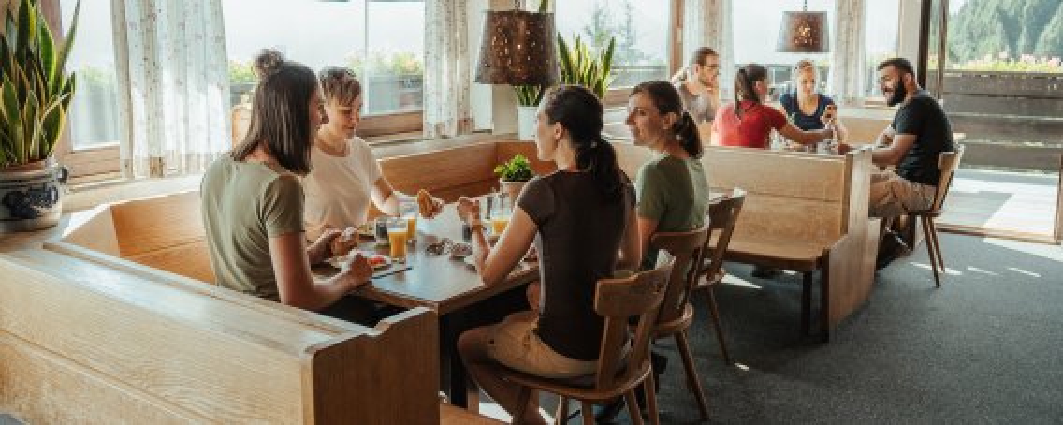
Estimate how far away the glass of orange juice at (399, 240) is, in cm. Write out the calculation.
Edges: (398, 217), (398, 262)
Real size ≈ 14.1 cm
Size in pixels = 262 - 217 = 45 px
Focal length ≈ 970 px
Depth = focal length × real size / size in pixels = 970 × 14.1 / 45 = 303.9 cm
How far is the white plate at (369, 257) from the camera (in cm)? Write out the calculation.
Edges: (330, 260), (392, 261)
Real size ≈ 19.1 cm
Size in pixels = √((392 - 330)² + (261 - 260)²) = 62 px
Depth = focal length × real size / size in pixels = 970 × 19.1 / 62 = 298.8 cm
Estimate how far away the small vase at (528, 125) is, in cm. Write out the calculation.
Edges: (527, 106), (526, 140)
Real size ≈ 20.4 cm
Size in pixels = √((527 - 526)² + (140 - 106)²) = 34 px
Depth = focal length × real size / size in pixels = 970 × 20.4 / 34 = 582.0 cm
